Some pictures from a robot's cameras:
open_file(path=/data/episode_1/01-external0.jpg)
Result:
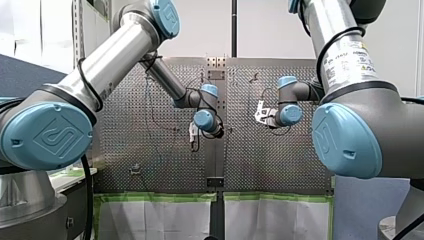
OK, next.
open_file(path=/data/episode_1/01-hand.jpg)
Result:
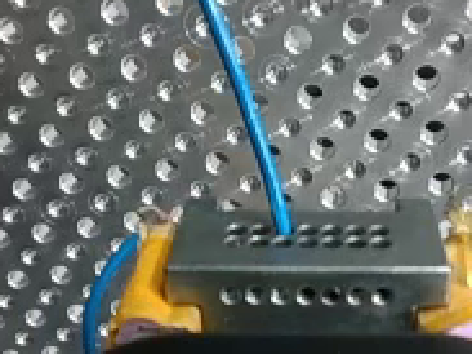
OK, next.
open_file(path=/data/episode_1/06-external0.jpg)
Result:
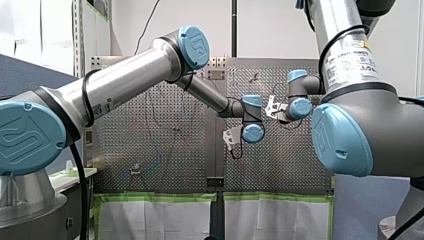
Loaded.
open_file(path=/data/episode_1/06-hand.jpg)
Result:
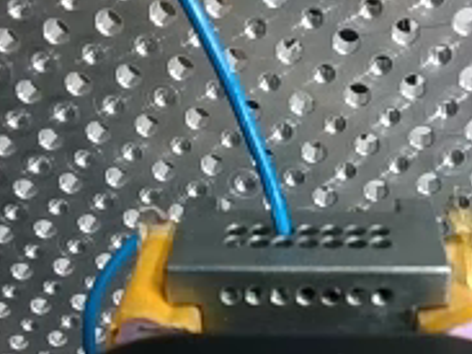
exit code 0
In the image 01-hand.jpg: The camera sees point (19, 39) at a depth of 29 centimetres.
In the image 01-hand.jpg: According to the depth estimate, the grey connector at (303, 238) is 13 centimetres from the camera.
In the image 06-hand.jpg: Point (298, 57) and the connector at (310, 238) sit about 15 centimetres from each other.
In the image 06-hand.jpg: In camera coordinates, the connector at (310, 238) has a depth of 13 centimetres.
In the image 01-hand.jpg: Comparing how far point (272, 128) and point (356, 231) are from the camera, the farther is point (272, 128).
